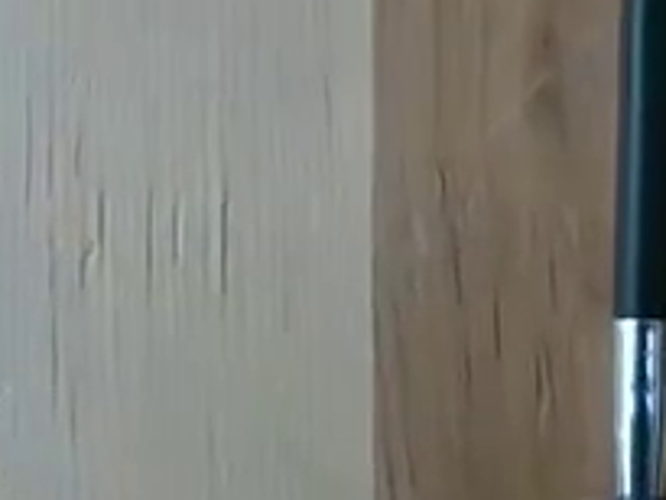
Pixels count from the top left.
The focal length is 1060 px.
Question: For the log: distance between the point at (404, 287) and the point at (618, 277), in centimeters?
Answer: 2.1 centimeters

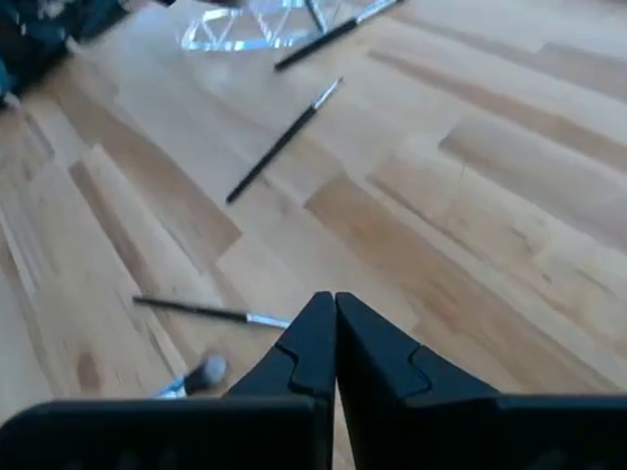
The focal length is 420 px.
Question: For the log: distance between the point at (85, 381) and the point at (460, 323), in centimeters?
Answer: 26.0 centimeters

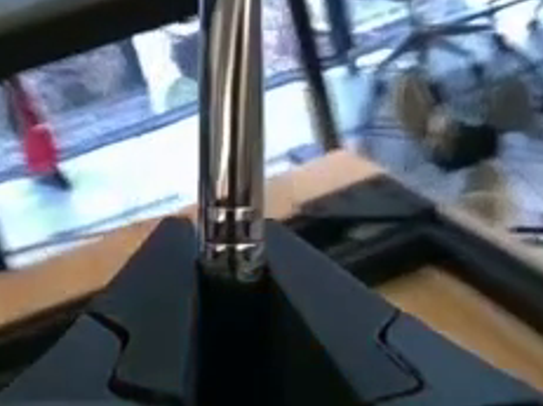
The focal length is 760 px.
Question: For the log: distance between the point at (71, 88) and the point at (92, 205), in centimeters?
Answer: 73.5 centimeters

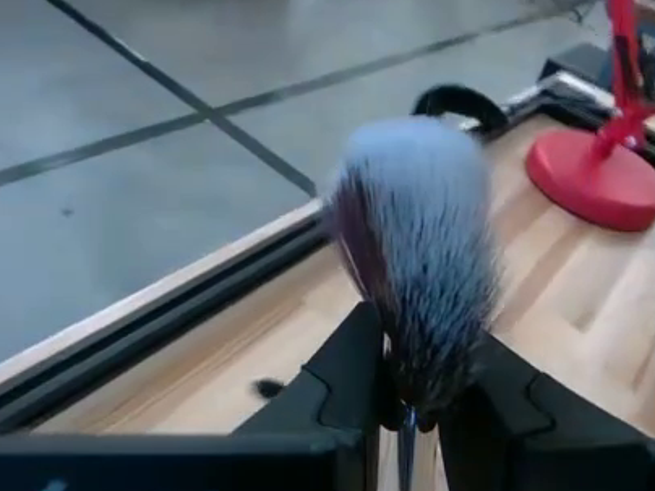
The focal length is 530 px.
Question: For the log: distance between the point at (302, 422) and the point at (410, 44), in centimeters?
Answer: 336.0 centimeters

